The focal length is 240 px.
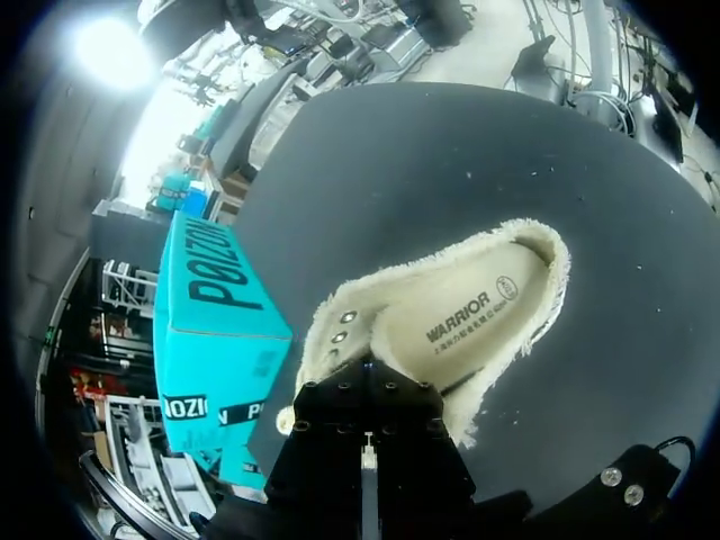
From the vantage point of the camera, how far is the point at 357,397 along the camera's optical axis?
7.9cm

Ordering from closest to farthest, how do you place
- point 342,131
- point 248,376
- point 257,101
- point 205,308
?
point 205,308 → point 248,376 → point 342,131 → point 257,101

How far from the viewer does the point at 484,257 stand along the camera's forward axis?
136 millimetres

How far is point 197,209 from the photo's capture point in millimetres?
1020

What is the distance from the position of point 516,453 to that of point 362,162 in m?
0.34

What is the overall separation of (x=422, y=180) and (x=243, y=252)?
14.29 inches

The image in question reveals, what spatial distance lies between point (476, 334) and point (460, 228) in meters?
0.09

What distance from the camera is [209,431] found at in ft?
0.80

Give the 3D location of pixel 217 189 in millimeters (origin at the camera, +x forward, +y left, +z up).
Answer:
(973, 759, 447)

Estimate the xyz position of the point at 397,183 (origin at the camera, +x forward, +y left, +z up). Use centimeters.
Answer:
(23.4, -3.2, 9.8)

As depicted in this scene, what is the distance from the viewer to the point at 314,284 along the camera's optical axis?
277 millimetres

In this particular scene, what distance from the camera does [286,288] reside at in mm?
311

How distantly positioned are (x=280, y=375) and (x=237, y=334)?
0.10 metres

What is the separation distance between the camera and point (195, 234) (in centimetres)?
35.1

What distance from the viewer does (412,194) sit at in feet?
0.72

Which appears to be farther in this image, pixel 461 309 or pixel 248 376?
pixel 248 376

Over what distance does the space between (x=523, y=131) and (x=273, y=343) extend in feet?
1.16

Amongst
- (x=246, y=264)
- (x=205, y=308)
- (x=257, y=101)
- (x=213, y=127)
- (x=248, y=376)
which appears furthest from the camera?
(x=213, y=127)

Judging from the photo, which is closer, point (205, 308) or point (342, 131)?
point (205, 308)

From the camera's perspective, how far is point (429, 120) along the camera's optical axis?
22.5 cm

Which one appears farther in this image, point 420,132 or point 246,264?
point 246,264

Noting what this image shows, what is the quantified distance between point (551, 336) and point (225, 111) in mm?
2243

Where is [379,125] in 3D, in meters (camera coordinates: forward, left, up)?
(0.271, -0.017, 0.203)
